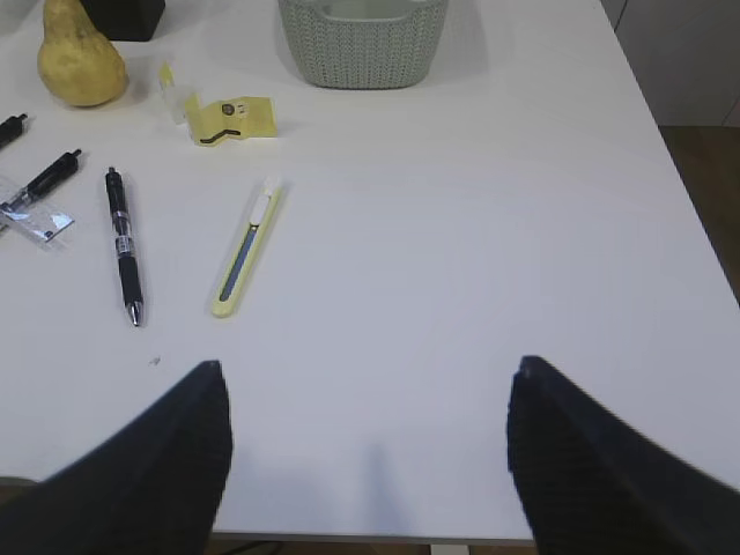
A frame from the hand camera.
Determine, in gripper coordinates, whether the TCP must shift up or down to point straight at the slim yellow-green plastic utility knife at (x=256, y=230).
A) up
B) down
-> B)
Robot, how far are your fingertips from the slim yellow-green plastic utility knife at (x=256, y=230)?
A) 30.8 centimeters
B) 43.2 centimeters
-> A)
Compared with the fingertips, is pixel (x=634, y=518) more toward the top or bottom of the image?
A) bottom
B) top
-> A)
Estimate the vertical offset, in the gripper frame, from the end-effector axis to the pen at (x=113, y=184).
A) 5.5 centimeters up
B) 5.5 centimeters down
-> B)
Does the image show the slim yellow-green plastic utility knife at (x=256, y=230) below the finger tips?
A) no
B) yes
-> A)
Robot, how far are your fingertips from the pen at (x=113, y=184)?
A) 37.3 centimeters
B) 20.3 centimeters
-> A)
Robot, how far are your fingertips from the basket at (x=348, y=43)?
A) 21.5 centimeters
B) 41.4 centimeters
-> B)
